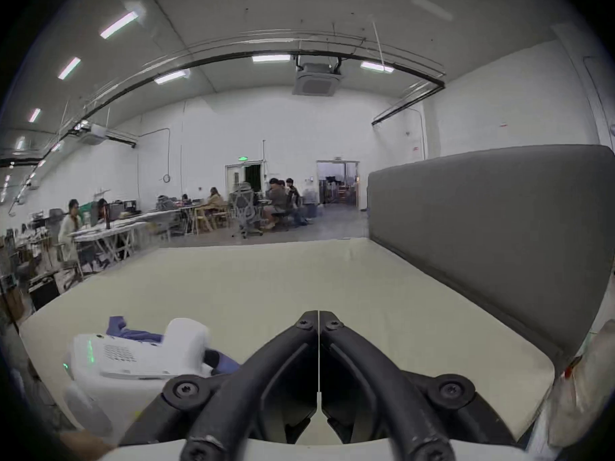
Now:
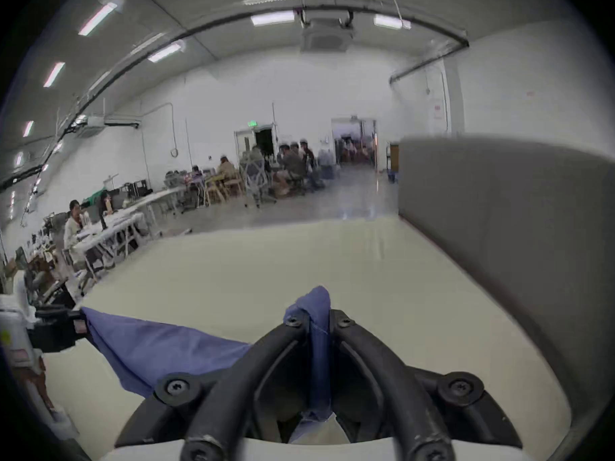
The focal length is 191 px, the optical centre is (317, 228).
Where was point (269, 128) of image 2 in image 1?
[258, 164]
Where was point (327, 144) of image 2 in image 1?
[312, 183]
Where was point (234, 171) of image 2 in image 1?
[223, 204]
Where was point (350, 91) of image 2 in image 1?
[336, 133]
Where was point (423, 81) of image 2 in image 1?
[403, 124]
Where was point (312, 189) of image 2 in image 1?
[295, 226]
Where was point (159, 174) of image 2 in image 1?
[150, 197]
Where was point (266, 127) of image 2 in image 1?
[255, 162]
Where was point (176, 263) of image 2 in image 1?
[178, 264]
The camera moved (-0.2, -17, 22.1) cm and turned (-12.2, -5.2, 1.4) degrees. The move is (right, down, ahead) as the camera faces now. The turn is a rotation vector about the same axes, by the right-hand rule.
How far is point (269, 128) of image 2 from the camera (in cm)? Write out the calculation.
Match in image 1: (258, 164)
Lens distortion: too large to triangulate
Depth: about 599.3 cm
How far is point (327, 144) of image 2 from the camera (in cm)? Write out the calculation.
Match in image 1: (312, 183)
Lens distortion: too large to triangulate
Depth: about 643.3 cm
